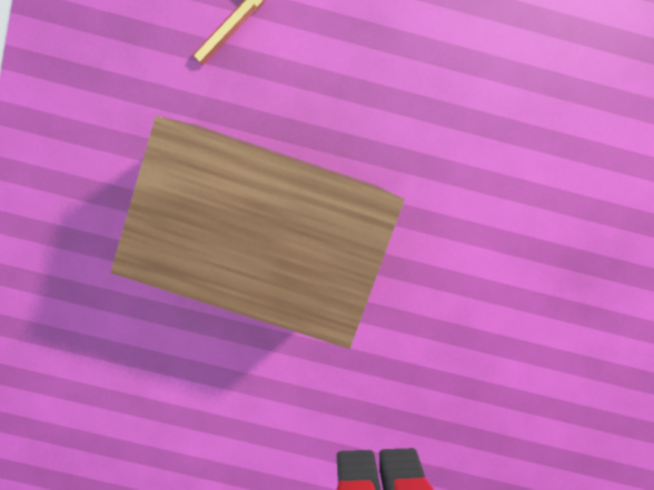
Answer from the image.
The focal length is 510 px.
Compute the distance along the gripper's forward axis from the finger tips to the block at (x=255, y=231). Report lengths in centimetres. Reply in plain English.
The remaining forward travel before the fingers are even with the block at (x=255, y=231) is 4.9 centimetres.
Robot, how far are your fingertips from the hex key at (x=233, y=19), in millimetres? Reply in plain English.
Right now, the hex key at (x=233, y=19) is 157 millimetres from the gripper tips.
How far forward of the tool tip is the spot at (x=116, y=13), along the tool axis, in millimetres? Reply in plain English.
The forward offset of the spot at (x=116, y=13) from the gripper's fingertips along the gripper's pointing direction is 106 millimetres.
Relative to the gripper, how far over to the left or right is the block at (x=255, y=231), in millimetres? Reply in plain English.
The lateral move that lines the hand up with the block at (x=255, y=231) is 31 millimetres to the left.
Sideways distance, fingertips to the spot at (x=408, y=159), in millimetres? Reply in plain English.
To line the gripper up with the spot at (x=408, y=159), it needs to move 25 millimetres to the right.
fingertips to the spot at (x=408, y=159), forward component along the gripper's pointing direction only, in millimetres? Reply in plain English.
The gripper's remaining advance to be level with the spot at (x=408, y=159) is 106 millimetres.
